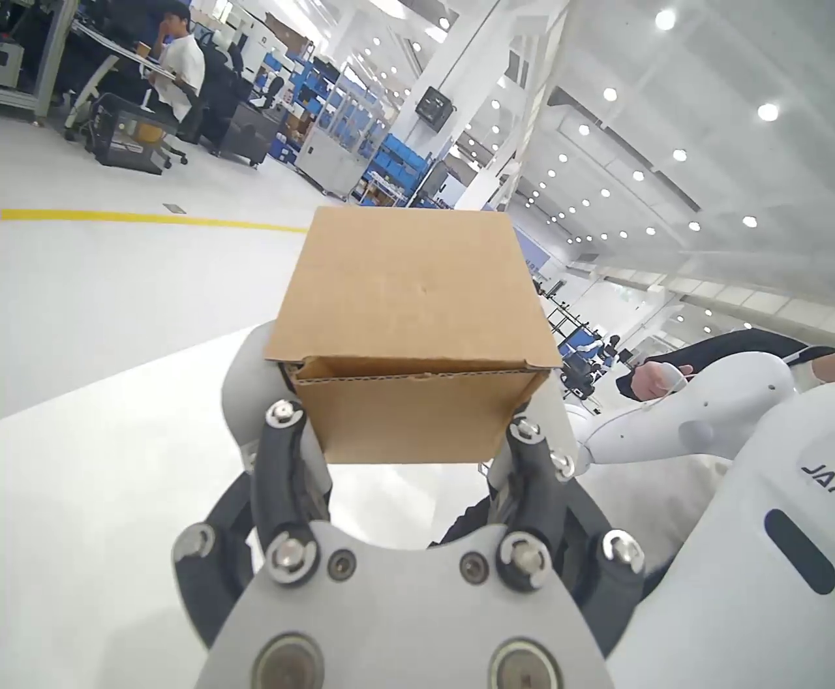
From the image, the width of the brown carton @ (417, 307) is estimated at 85 mm.
